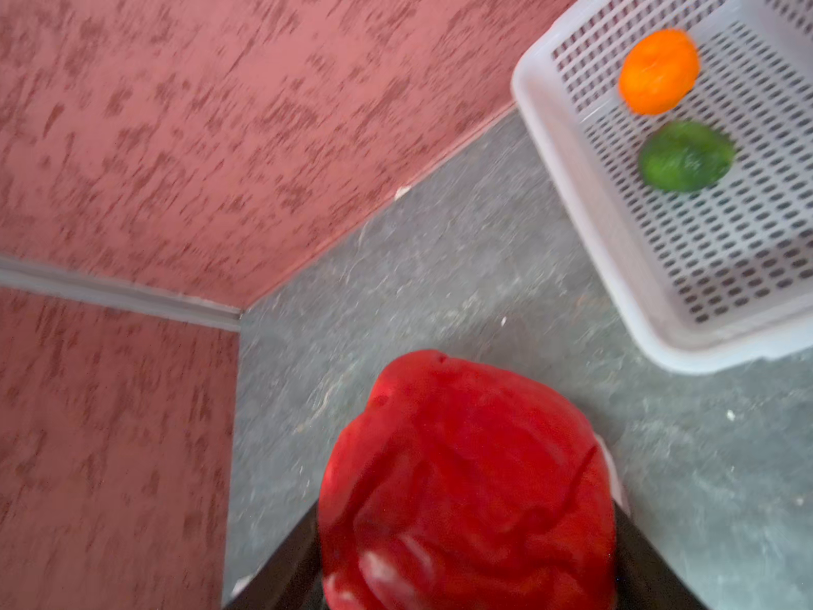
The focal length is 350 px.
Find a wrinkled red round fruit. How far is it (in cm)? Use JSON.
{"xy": [467, 506], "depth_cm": 6.6}
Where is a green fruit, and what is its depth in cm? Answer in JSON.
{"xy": [686, 155], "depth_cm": 30.2}
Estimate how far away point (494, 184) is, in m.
0.498
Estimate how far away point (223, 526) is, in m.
0.713
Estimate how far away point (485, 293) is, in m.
0.461
